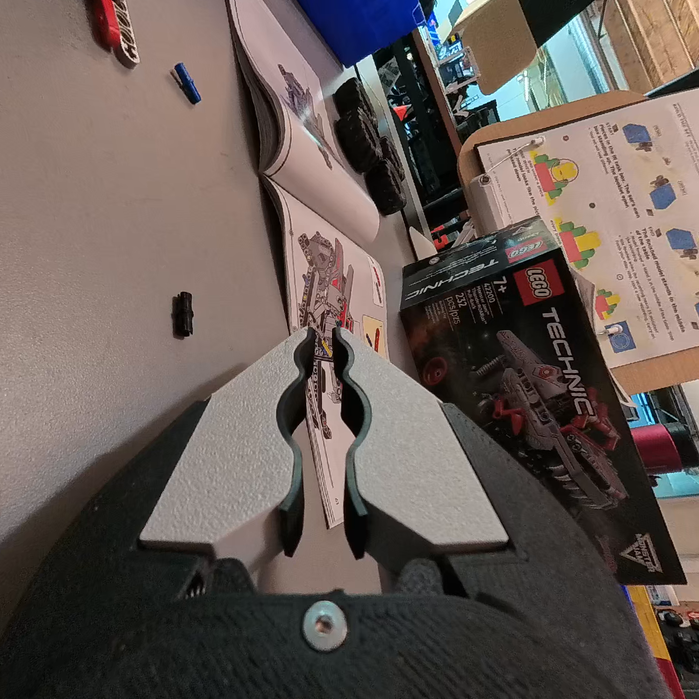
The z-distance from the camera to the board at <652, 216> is 0.449m.
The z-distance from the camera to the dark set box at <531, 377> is 0.322m.
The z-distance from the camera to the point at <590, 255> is 0.442m.
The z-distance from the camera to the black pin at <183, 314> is 0.131m.
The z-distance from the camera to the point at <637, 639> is 0.053m.
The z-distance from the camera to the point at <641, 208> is 0.451m.
